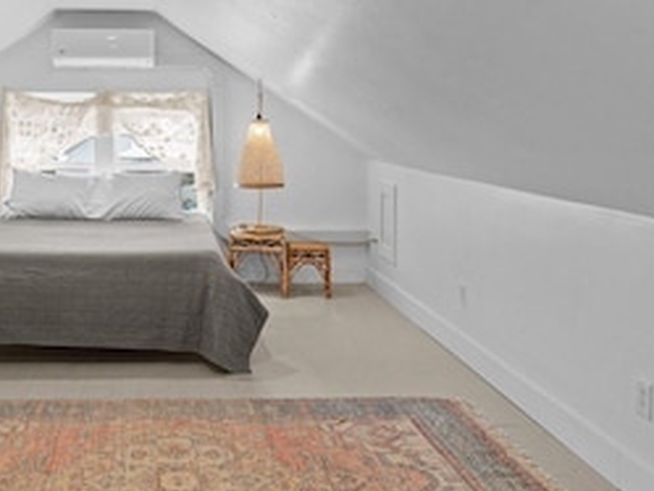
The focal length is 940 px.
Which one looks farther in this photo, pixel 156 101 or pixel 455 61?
pixel 156 101

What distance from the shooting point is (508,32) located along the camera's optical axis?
200 centimetres

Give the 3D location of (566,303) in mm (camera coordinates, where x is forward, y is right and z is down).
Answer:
(3685, 859, 197)

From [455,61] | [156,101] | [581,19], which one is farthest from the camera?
[156,101]

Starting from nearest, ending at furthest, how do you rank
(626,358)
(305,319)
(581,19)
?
(581,19) → (626,358) → (305,319)

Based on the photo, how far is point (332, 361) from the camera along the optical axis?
4.83 metres

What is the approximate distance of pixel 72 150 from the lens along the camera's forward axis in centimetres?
682

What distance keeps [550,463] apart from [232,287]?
1.72m

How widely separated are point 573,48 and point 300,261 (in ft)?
15.4

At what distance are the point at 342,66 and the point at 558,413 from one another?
59.7 inches

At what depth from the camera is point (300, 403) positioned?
13.4ft

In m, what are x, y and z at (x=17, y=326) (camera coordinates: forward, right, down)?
(4.49, -1.51, 0.40)

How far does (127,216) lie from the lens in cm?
586

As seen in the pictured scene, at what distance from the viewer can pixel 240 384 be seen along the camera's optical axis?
434 cm

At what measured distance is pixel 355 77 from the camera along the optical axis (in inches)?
145

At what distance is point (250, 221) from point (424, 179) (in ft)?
5.89

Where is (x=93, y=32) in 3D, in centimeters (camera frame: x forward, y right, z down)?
(621, -160, -146)

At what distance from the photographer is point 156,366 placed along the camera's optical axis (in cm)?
461

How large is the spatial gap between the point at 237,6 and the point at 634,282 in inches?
76.6

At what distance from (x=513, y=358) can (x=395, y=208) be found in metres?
2.16

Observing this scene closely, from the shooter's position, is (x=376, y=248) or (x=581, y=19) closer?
(x=581, y=19)

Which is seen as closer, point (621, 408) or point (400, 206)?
point (621, 408)

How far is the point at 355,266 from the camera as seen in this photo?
7.08 meters
